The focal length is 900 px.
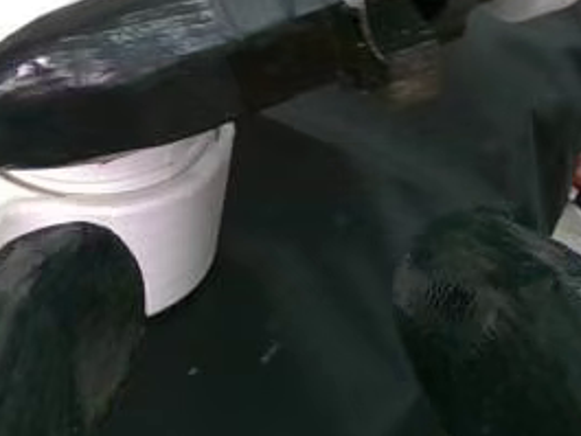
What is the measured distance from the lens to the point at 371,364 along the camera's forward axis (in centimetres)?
19.5

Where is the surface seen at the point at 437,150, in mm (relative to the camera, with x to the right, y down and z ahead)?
(41, -20, 258)

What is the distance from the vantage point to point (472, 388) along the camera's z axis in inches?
3.37

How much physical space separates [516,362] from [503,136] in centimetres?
19.6

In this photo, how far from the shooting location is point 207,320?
0.198 m

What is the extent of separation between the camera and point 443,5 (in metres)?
0.142

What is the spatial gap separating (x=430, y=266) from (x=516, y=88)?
0.670 ft

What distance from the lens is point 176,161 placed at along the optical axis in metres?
0.168

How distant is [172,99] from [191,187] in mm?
45

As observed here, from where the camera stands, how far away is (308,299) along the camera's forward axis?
20.6 centimetres

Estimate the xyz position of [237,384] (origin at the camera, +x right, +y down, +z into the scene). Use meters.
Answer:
(-0.011, 0.034, 0.186)

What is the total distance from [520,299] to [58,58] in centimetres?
7.8

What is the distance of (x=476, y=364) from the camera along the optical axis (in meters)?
0.085

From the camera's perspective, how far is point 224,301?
20.3 centimetres

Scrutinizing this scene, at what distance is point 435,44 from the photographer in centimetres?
13.8

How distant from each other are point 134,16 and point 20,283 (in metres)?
0.061

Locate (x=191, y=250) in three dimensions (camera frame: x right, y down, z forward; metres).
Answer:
(-0.021, 0.007, 0.190)

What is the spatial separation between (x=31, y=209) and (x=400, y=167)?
0.118 metres
